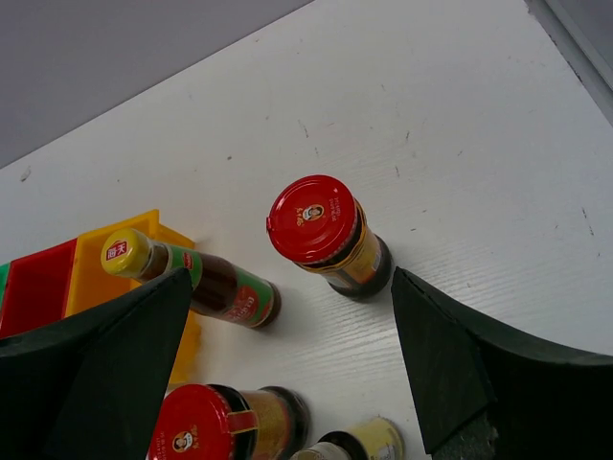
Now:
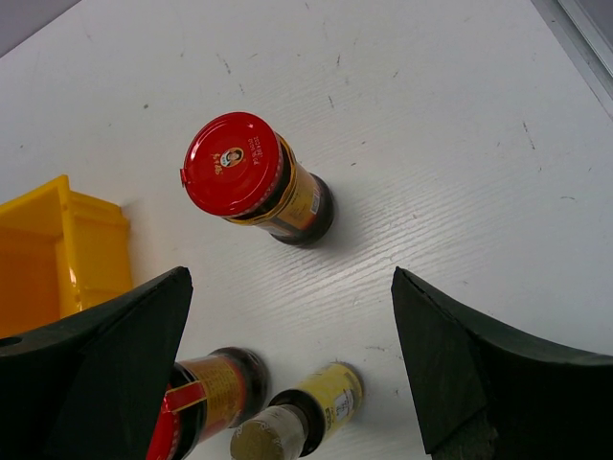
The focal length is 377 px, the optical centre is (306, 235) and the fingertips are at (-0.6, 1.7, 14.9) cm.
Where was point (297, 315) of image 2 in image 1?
[344, 365]
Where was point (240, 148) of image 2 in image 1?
[322, 205]
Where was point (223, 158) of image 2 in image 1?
[305, 213]
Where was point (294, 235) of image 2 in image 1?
[353, 288]
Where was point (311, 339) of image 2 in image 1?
[356, 391]
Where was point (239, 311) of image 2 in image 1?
[291, 354]
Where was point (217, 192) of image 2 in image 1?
[297, 240]
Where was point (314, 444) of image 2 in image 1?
out of view
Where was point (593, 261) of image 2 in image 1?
out of view
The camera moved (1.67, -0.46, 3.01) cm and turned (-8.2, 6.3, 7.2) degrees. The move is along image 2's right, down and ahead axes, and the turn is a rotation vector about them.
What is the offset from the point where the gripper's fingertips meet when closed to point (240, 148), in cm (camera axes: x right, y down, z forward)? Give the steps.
Match in image 1: (322, 205)
Lens distortion: small
Without the rotation = (322, 205) rotated by (8.2, -6.3, -7.2) degrees = (273, 150)
Disparity in x = 273 - 240 = 33 px
Pixels from centre = 273 - 306 = -33 px
Depth = (focal length * move right - pixels from centre * move ahead) / disparity = (377 * 1.67 - (-33) * 3.01) / 33 = (629.59 - (-99.33)) / 33 = 728.92 / 33 = 22.1 cm
Right of the camera = (x - centre x) * depth / focal length = (240 - 306) * 22.1 / 377 = -3.9 cm
Down from the camera = (y - centre y) * depth / focal length = (148 - 235) * 22.1 / 377 = -5.1 cm
From the fingertips = (right, down, depth) - fingertips = (-3.9, -5.1, 22.1) - (-0.6, 1.7, 14.9) = (-3.3, -6.8, 7.2) cm
Between the fingers? no
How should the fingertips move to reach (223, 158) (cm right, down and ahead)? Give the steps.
Match in image 1: (305, 213)
Lens distortion: small
Without the rotation = (305, 213) rotated by (8.2, -6.3, -7.2) degrees = (257, 161)
Disparity in x = 257 - 223 = 34 px
Pixels from centre = 257 - 306 = -49 px
Depth = (focal length * move right - pixels from centre * move ahead) / disparity = (377 * 1.67 - (-49) * 3.01) / 34 = (629.59 - (-147.49)) / 34 = 777.08 / 34 = 22.9 cm
Right of the camera = (x - centre x) * depth / focal length = (223 - 306) * 22.9 / 377 = -5.0 cm
Down from the camera = (y - centre y) * depth / focal length = (158 - 235) * 22.9 / 377 = -4.7 cm
From the fingertips = (right, down, depth) - fingertips = (-5.0, -4.7, 22.9) - (-0.6, 1.7, 14.9) = (-4.4, -6.4, 8.0) cm
Between the fingers? no
